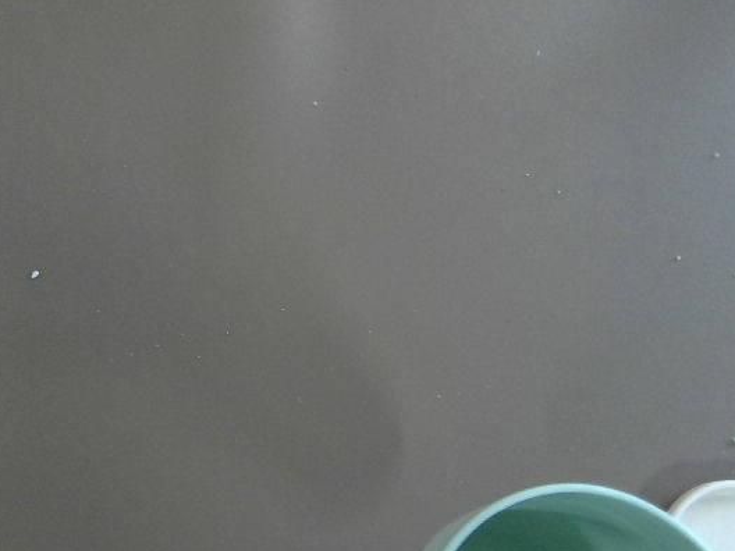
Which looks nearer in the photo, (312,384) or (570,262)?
(312,384)

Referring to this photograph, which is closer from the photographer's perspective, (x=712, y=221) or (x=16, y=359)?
(x=16, y=359)

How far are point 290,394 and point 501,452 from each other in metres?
0.098

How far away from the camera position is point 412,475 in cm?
28.4

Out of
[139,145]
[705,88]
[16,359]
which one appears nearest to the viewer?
[16,359]

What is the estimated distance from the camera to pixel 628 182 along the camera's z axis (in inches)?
12.52

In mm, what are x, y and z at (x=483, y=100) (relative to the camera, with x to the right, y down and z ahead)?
(57, -85, 319)

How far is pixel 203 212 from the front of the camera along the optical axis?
0.978ft

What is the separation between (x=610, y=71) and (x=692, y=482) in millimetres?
202

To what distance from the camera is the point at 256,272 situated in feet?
0.967

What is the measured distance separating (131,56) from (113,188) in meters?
0.065

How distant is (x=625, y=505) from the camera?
0.191m

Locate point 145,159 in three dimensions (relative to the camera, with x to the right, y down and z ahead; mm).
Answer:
(-102, -54, 300)

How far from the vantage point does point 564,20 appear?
1.087 feet

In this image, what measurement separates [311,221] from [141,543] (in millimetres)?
157

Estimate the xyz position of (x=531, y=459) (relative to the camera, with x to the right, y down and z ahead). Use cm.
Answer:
(7.4, 8.3, 28.9)

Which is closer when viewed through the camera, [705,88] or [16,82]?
[16,82]

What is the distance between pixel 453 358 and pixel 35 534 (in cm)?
19.3

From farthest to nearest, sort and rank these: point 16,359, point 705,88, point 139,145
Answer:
point 705,88 > point 139,145 > point 16,359

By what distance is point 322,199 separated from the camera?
0.996ft

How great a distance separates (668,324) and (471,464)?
4.56 inches

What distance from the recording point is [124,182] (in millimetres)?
298

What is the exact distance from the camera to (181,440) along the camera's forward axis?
0.913ft
